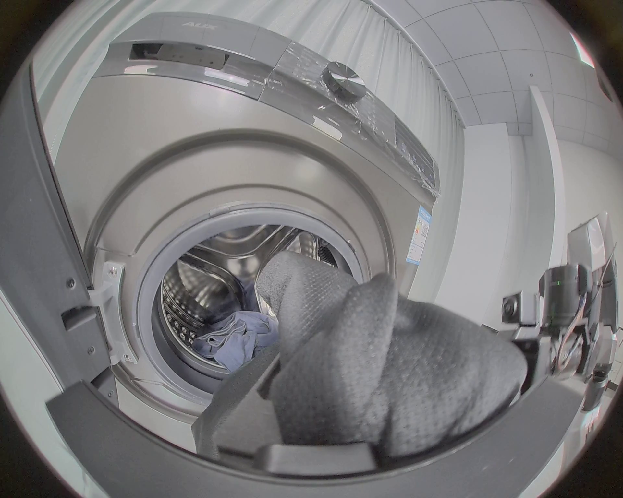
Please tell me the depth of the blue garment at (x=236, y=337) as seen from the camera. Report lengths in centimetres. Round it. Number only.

30

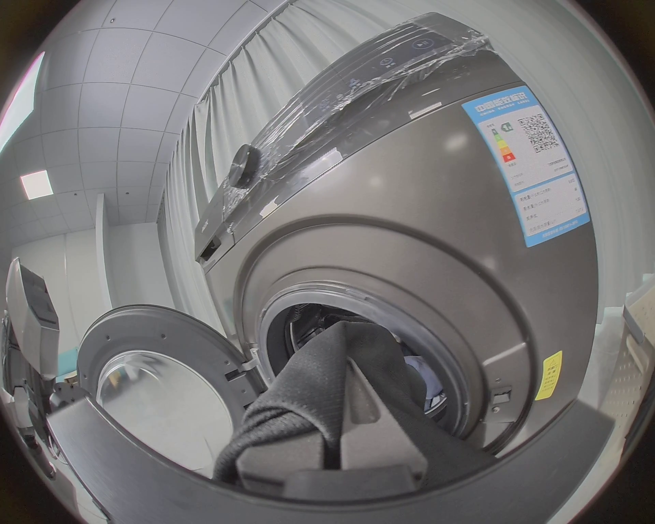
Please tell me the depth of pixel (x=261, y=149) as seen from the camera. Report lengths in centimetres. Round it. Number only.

19

